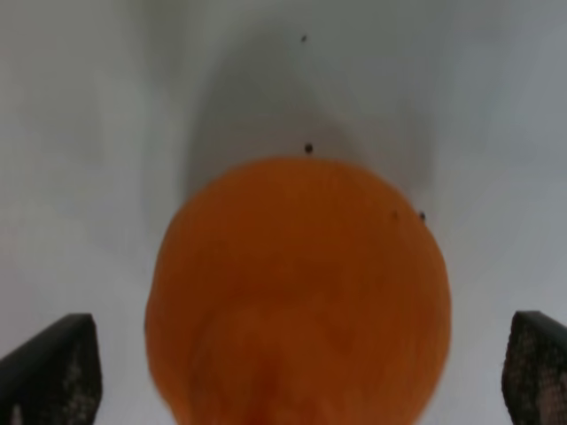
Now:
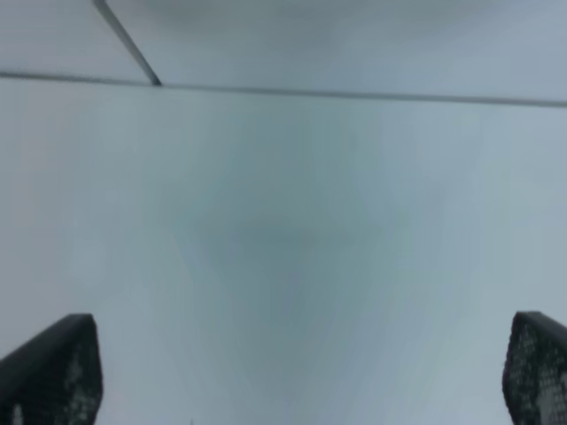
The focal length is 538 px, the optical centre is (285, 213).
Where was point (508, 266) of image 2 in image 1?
out of view
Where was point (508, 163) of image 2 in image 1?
out of view
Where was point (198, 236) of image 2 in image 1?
out of view
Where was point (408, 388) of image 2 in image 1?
out of view
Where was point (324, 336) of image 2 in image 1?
out of view
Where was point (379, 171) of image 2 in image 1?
out of view
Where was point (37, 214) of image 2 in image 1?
out of view
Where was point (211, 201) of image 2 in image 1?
out of view
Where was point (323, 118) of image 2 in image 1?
out of view
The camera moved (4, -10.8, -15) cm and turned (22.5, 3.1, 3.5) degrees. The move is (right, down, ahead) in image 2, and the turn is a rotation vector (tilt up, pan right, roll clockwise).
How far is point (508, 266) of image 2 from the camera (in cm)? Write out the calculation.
In image 1: out of view, so can't triangulate
Depth by eye ≈ 32.2 cm
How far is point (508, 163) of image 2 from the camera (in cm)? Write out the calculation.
In image 1: out of view, so can't triangulate
Depth by eye ≈ 32.9 cm
